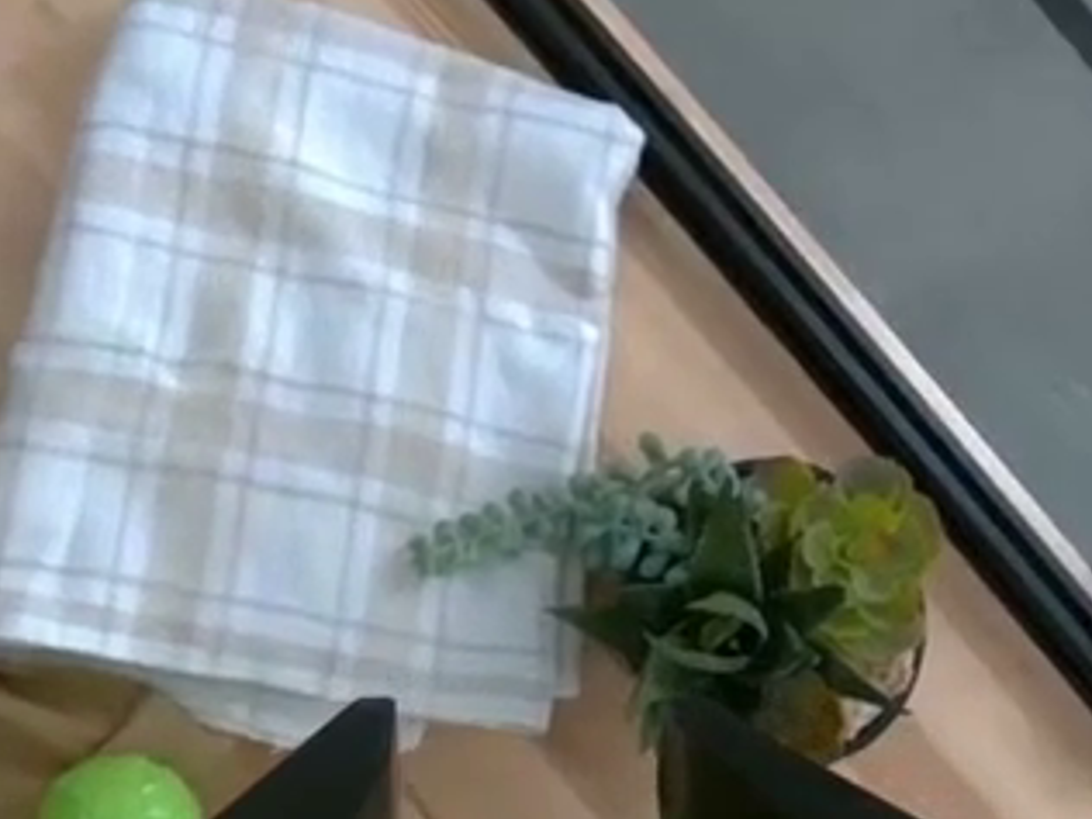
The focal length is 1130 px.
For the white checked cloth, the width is 0.198 m.
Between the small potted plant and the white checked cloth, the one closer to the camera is the small potted plant.
